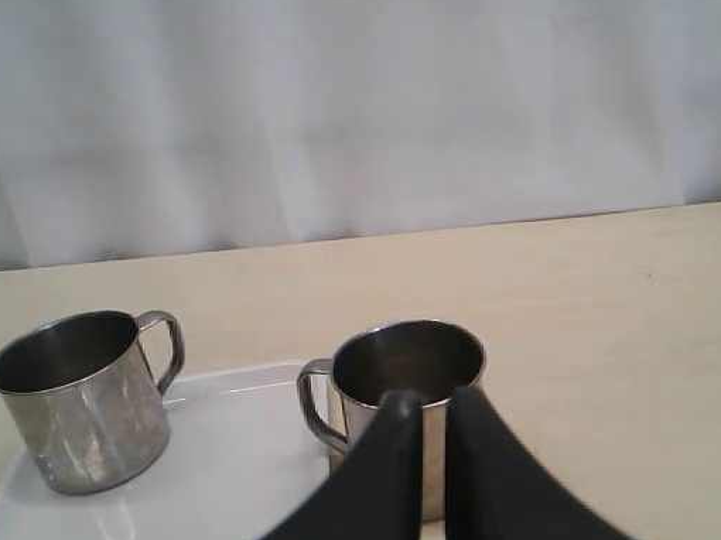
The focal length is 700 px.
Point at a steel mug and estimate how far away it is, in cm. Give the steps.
Location: (82, 396)
Endpoints: (23, 438), (183, 344)
Size in pixels = √((183 − 23)² + (438 − 344)²) = 186 px
True size ≈ 11.3 cm
Depth = focal length × true size ÷ size in pixels = 700 × 11.3 ÷ 186 = 42.5 cm
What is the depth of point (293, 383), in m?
0.501
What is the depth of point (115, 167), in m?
0.672
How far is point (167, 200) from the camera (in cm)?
69.2
